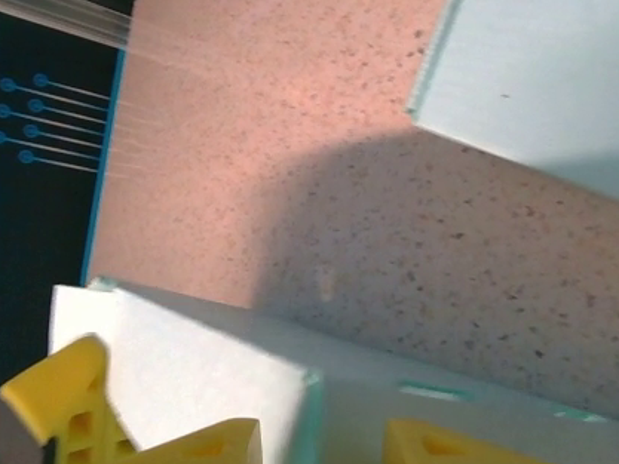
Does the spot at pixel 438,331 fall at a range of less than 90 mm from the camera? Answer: no
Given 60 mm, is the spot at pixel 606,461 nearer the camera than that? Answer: no
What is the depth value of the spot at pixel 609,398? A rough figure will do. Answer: 155 mm
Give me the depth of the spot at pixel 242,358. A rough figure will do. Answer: 121 mm
